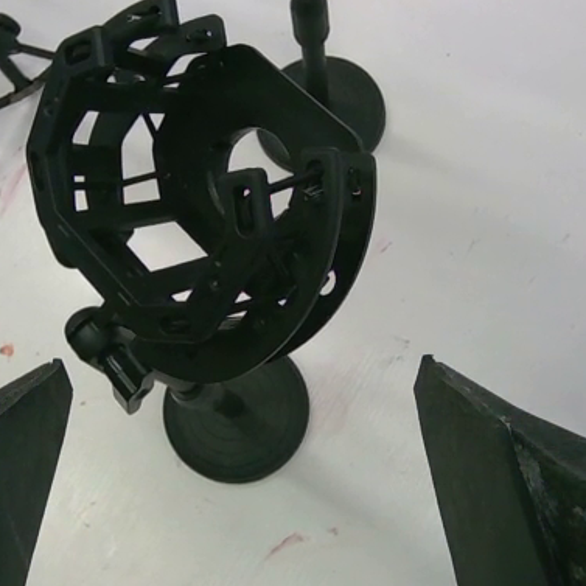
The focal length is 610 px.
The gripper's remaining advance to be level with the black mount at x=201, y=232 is 2.8 inches.
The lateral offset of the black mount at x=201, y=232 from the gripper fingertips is 0.6 inches left.
